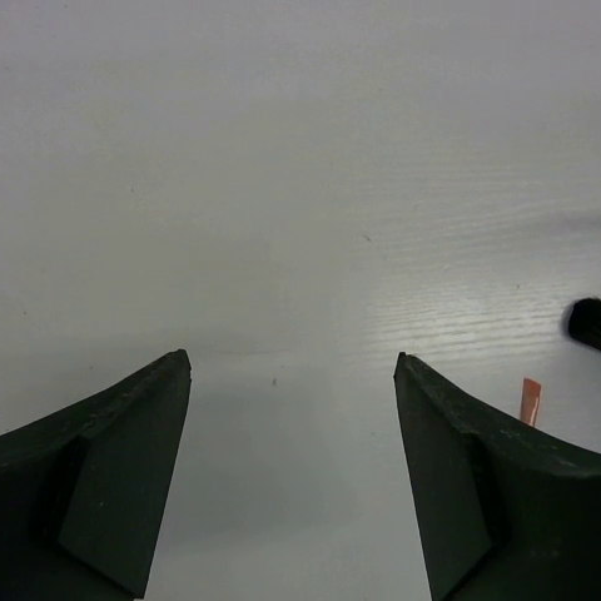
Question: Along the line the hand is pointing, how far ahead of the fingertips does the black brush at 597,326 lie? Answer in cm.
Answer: 7.5 centimeters

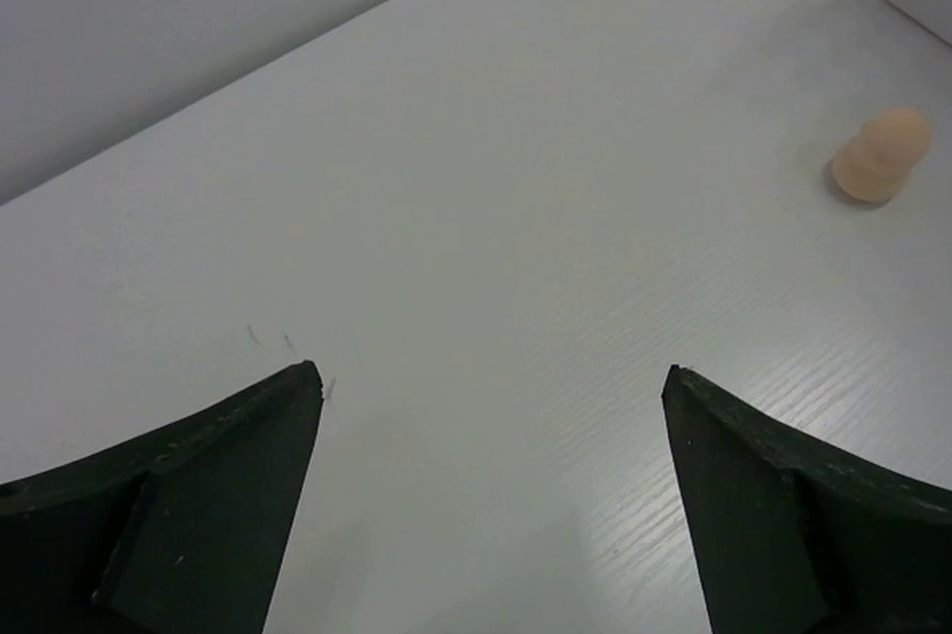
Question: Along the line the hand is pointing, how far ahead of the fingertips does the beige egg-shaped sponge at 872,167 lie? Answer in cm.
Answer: 18.5 centimeters

